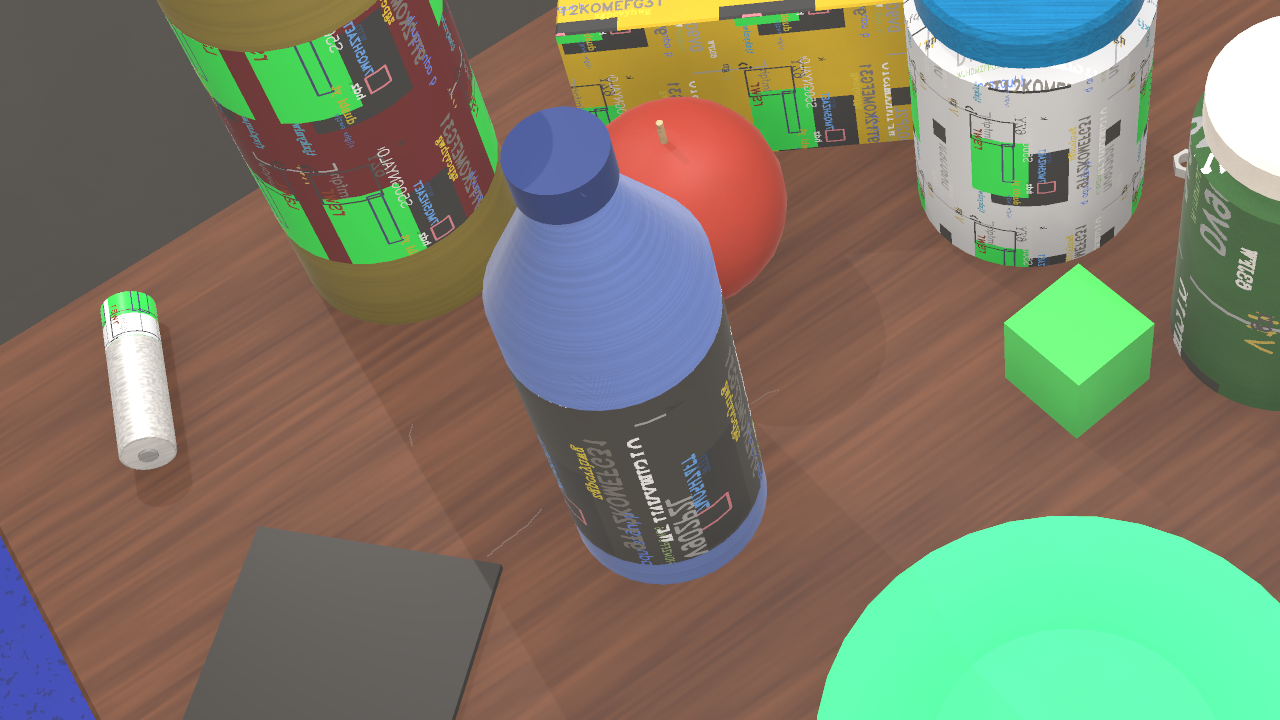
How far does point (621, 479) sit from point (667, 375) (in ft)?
0.174

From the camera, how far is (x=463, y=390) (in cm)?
69.9

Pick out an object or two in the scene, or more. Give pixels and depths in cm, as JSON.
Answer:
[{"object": "battery", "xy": [138, 381], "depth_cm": 70.2}]

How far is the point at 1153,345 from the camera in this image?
25.95 inches

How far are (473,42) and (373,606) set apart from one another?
637mm

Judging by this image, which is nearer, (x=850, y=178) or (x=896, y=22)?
(x=896, y=22)

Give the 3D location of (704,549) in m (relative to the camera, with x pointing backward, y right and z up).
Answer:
(-0.626, 0.021, -0.063)

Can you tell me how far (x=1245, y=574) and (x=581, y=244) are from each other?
0.792 ft

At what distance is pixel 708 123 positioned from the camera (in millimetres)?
659

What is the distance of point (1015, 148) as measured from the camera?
62.4 cm

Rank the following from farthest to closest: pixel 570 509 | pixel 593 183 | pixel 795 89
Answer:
pixel 795 89 → pixel 570 509 → pixel 593 183

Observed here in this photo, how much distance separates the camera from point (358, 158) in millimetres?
639

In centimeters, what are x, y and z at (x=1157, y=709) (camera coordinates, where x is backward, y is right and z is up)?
(-58.4, 16.0, -10.8)

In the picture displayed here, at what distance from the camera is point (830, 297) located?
693 mm

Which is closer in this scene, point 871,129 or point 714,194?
point 714,194

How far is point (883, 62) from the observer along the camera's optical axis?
2.260 ft

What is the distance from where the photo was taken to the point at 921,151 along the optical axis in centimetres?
66.8

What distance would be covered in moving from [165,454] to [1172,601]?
36.1cm
